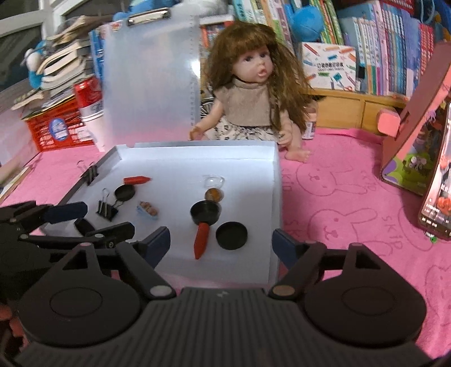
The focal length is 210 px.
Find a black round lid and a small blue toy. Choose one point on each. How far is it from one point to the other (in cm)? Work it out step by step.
Black round lid: pixel (232, 236), depth: about 21.5 cm
Small blue toy: pixel (147, 209), depth: about 25.1 cm
Difference across the image: about 10.6 cm
Depth difference = 25.1 - 21.5 = 3.6 cm
Straight-line distance = sqrt(difference across the image^2 + depth difference^2) = sqrt(10.6^2 + 3.6^2) = 11.2 cm
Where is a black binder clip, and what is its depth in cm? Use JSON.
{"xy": [106, 207], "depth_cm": 25.2}
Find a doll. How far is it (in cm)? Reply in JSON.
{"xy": [251, 93], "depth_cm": 32.7}
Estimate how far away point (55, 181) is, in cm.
35.9
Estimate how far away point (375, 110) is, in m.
0.34
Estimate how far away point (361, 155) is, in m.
0.32
